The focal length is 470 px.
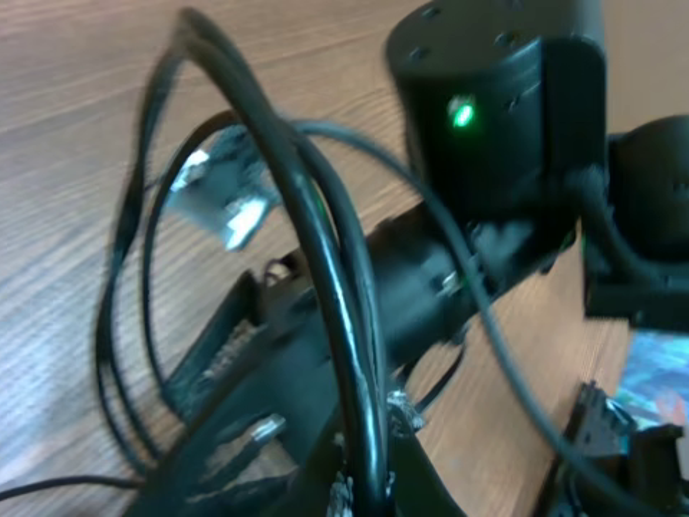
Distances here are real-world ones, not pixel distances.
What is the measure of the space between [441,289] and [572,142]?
7.2 cm

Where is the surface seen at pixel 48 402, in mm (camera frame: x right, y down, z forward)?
(-197, 96, 322)

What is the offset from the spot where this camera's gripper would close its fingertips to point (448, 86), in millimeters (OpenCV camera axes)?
(27, -87, 47)

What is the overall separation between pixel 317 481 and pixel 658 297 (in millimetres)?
153

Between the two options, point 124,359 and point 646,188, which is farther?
point 124,359

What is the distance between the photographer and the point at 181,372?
24.7 cm

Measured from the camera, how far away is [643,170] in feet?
0.566

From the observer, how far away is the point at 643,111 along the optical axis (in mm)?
730

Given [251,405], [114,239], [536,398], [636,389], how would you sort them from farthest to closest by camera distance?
[636,389] → [536,398] → [114,239] → [251,405]

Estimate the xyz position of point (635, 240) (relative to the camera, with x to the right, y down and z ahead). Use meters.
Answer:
(0.107, -0.007, 0.164)

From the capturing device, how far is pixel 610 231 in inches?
6.32

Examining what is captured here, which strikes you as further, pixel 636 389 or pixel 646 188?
pixel 636 389

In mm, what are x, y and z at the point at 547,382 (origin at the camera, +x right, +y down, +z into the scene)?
(257, 157, 572)

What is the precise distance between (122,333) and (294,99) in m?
0.335

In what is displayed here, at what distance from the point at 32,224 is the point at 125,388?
143mm

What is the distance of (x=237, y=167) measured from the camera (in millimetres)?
169

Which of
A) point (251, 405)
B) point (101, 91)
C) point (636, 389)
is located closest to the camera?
point (251, 405)

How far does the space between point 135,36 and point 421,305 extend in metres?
0.456

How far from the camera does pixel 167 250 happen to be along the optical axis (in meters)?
0.407

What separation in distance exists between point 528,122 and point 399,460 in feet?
0.403

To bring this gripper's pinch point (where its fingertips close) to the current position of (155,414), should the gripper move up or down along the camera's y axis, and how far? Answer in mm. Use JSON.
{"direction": "down", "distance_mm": 80}

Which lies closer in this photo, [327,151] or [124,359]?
[124,359]

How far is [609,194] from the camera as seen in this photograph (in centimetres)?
18.1

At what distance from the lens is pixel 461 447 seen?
1.535 feet

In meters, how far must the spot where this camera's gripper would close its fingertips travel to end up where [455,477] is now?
0.412

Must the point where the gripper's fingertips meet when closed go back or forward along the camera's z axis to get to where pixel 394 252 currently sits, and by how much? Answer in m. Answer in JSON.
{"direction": "forward", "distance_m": 0.093}

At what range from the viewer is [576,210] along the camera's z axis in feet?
0.564
